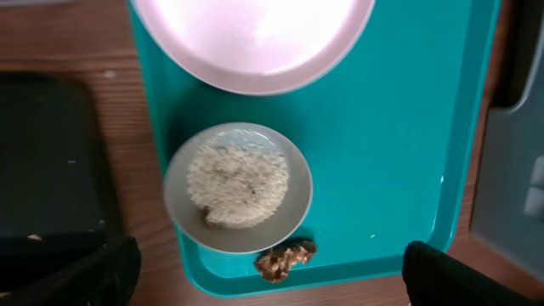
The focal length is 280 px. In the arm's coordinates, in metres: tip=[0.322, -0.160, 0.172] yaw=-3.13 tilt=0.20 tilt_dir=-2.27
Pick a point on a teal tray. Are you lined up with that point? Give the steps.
Teal tray: pixel (378, 123)
Going straight down, the gripper lands at: (248, 136)
Offset right in the picture ≈ 0.129 m
Offset up in the picture ≈ 0.008 m
Picture right, in the arm's axes = (cos(yaw), sin(yaw)) = (cos(-3.13), sin(-3.13)) = (-1.000, -0.012)
Picture up, in the arm's axes = (-sin(yaw), cos(yaw)) = (0.012, -1.000)
Move = offset right × picture right + offset up × picture up = 0.129 × (-1.000, -0.012) + 0.008 × (0.012, -1.000) = (-0.129, -0.010) m
New position = tip + move = (0.322, -0.160) + (-0.129, -0.010) = (0.193, -0.170) m
Length of the move = √((-0.129)² + (-0.010)²) = 0.129 m
Lined up (within 0.02 m)? 0.129 ≥ 0.02, so no
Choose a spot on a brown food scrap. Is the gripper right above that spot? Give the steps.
Brown food scrap: pixel (274, 263)
Going straight down, the gripper lands at: (248, 136)
Offset right in the picture ≈ 0.024 m
Offset up in the picture ≈ -0.136 m
Picture right, in the arm's axes = (cos(yaw), sin(yaw)) = (cos(-3.13), sin(-3.13)) = (-1.000, -0.012)
Picture up, in the arm's axes = (-sin(yaw), cos(yaw)) = (0.012, -1.000)
Move = offset right × picture right + offset up × picture up = 0.024 × (-1.000, -0.012) + (-0.136) × (0.012, -1.000) = (-0.026, 0.136) m
New position = tip + move = (0.322, -0.160) + (-0.026, 0.136) = (0.296, -0.024) m
Length of the move = √((-0.026)² + 0.136²) = 0.138 m
Lined up (within 0.02 m)? 0.138 ≥ 0.02, so no
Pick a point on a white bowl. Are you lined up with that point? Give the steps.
White bowl: pixel (253, 239)
Going straight down, the gripper lands at: (248, 136)
Offset right in the picture ≈ 0.002 m
Offset up in the picture ≈ -0.095 m
Picture right, in the arm's axes = (cos(yaw), sin(yaw)) = (cos(-3.13), sin(-3.13)) = (-1.000, -0.012)
Picture up, in the arm's axes = (-sin(yaw), cos(yaw)) = (0.012, -1.000)
Move = offset right × picture right + offset up × picture up = 0.002 × (-1.000, -0.012) + (-0.095) × (0.012, -1.000) = (-0.003, 0.095) m
New position = tip + move = (0.322, -0.160) + (-0.003, 0.095) = (0.319, -0.065) m
Length of the move = √((-0.003)² + 0.095²) = 0.095 m
Lined up (within 0.02 m)? 0.095 ≥ 0.02, so no
